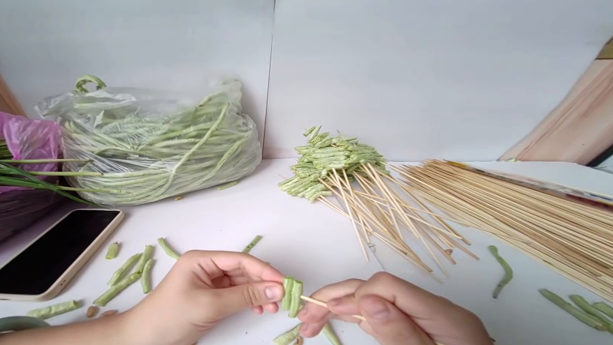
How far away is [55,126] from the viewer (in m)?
0.233

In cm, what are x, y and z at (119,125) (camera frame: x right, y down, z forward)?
(-24.5, -8.8, 26.4)

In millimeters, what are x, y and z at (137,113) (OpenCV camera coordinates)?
(-223, -109, 275)

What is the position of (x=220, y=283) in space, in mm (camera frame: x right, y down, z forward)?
(-66, 117, 163)

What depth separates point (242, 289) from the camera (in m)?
0.142

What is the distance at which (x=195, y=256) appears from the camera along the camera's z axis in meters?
0.149

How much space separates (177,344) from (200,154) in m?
0.292

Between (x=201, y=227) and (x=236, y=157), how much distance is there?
0.162 metres

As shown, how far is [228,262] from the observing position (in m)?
0.155

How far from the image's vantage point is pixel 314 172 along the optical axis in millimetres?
399

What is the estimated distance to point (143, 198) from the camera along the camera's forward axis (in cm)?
28.7

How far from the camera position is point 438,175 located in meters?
0.519

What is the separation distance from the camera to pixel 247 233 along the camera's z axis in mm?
281

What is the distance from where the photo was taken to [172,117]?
0.297 metres

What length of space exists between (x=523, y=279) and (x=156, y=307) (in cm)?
35.5
